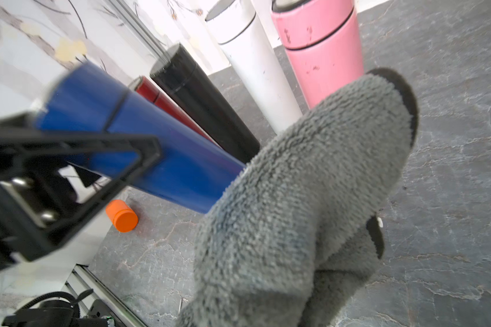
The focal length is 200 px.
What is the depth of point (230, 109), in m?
0.328
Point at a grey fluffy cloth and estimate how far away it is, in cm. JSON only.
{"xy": [275, 238], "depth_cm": 5.3}
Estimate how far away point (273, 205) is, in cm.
5.5
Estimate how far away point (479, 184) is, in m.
0.211
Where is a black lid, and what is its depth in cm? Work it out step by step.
Pixel: (170, 74)
Edges: (159, 85), (188, 52)
Span in the image = sqrt((188 - 159)**2 + (85 - 52)**2) = 44 px
Physical span ~ 5.9 cm
Depth = focal length * physical span / span in the image = 200 * 5.9 / 44 = 26.8 cm
